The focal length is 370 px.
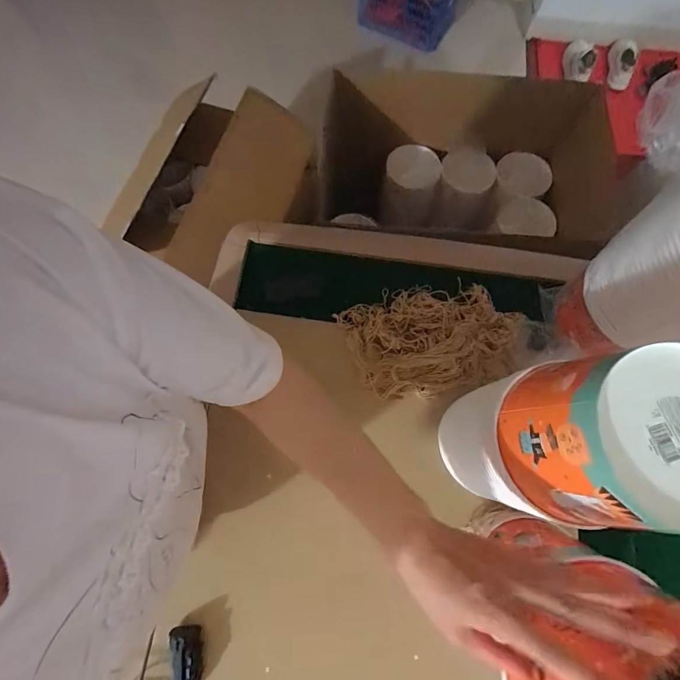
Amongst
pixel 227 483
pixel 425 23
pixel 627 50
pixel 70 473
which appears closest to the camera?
pixel 70 473

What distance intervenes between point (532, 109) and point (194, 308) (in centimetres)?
118.5

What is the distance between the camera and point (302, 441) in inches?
14.36

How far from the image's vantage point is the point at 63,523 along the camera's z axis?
0.698 ft

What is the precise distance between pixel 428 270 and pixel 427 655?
59.2 centimetres

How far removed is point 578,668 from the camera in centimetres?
21.3

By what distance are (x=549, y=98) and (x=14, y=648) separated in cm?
136.5

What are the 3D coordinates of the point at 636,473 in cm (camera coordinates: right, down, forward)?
(20.4, 9.2, 25.8)

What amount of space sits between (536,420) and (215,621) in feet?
1.741

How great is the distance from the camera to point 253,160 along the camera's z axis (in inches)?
50.85

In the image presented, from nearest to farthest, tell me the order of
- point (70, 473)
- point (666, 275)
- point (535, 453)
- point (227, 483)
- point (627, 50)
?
point (70, 473)
point (535, 453)
point (666, 275)
point (227, 483)
point (627, 50)

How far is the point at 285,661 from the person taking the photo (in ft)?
1.743

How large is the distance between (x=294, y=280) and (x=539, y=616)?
23.72 inches

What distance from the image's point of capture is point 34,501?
19.3 cm

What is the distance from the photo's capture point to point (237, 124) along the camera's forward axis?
1.197 metres

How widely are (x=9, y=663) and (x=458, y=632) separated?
0.266 meters

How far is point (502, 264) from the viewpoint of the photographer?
0.683 meters

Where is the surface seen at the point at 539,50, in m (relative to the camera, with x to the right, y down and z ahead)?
(0.985, -1.431, 1.853)

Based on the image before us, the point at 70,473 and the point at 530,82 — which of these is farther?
the point at 530,82

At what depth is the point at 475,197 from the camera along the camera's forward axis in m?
1.136

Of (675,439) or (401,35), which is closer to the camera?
(675,439)

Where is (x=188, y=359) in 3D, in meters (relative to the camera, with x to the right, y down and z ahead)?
(-0.115, 0.015, 0.285)

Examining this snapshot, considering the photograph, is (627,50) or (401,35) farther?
(401,35)
